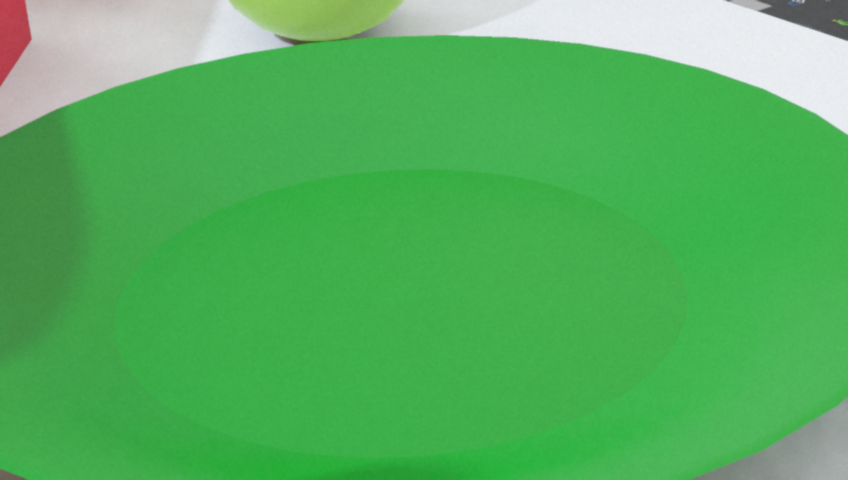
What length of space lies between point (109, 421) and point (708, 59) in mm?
258

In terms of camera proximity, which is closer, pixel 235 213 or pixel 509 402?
pixel 509 402

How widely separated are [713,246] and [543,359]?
6.0 centimetres

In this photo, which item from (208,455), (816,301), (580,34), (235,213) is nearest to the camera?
(208,455)

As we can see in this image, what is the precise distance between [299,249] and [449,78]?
8.6cm

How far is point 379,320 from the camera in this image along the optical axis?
335mm

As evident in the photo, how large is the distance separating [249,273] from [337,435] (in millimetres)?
72

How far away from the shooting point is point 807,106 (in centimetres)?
44.3

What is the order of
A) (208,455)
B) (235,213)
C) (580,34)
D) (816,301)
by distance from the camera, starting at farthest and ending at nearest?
(580,34)
(235,213)
(816,301)
(208,455)

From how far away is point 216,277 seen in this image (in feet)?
1.169

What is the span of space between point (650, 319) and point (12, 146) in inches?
6.64

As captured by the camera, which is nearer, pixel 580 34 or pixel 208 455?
pixel 208 455

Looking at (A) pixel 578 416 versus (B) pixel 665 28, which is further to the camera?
(B) pixel 665 28

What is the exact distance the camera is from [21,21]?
20.13 inches

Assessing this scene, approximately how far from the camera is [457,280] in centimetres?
35.0

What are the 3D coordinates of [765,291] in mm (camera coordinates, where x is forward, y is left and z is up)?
(328, -75, -11)

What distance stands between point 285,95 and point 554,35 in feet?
0.396

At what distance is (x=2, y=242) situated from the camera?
0.352 meters

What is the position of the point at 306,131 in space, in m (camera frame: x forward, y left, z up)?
(0.415, 0.033, 0.030)

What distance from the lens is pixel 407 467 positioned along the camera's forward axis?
0.282 meters

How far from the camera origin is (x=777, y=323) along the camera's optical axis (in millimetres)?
312

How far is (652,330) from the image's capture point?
327mm

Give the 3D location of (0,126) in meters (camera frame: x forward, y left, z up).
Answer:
(0.455, 0.129, 0.035)
